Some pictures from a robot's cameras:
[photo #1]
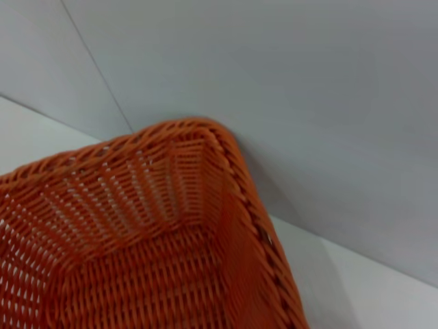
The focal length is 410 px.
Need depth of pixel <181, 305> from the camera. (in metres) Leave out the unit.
0.300

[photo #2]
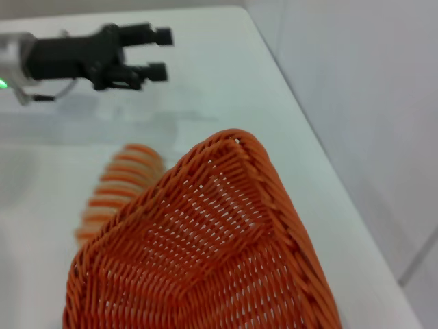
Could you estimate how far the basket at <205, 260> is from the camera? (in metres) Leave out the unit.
0.368

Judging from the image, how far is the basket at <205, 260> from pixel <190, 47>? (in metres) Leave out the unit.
0.417

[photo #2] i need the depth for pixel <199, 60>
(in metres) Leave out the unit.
0.655

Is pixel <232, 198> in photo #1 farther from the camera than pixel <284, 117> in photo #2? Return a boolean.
false

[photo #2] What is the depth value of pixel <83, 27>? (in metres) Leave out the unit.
0.719

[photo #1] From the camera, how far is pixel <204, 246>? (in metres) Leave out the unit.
0.326

